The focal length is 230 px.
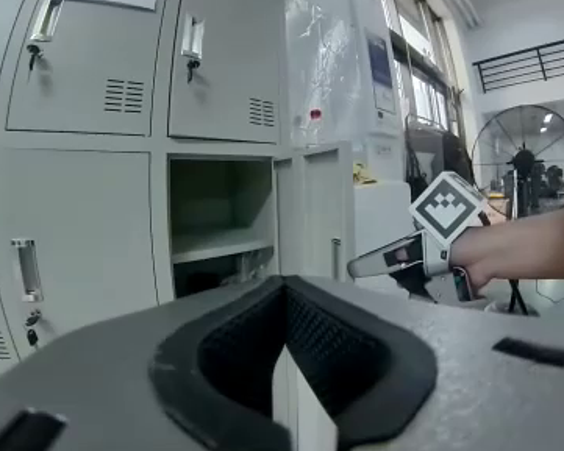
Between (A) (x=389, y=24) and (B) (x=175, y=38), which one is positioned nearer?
(B) (x=175, y=38)

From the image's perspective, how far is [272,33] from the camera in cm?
47.2

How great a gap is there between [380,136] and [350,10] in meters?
1.021

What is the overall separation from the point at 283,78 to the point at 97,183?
0.478 meters

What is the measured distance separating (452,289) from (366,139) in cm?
139.9

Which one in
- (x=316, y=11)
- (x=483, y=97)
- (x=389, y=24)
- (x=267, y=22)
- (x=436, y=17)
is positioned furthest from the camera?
(x=483, y=97)

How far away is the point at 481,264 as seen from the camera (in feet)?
0.813

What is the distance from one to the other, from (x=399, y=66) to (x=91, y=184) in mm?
3121

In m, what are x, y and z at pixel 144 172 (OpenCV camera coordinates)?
(-0.249, -0.086, 0.383)

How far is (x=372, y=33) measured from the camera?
1409mm

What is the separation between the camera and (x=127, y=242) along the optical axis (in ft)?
1.272

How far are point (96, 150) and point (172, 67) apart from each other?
0.217 m

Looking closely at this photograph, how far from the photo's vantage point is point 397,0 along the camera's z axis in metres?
2.278

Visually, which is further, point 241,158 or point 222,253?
point 222,253

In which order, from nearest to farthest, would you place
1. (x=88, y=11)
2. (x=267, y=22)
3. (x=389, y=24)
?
(x=88, y=11), (x=267, y=22), (x=389, y=24)

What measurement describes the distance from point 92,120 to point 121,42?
163 mm

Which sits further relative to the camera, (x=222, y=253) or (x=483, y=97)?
(x=483, y=97)

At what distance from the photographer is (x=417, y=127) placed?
1.683 meters

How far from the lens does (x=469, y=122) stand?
149.73 inches

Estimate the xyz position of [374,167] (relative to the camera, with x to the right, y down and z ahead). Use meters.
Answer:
(0.645, -0.382, 1.543)

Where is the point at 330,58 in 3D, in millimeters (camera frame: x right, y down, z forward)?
(181, -591, 695)

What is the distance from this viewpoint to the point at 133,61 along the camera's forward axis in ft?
1.062

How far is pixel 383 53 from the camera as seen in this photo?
1499 mm
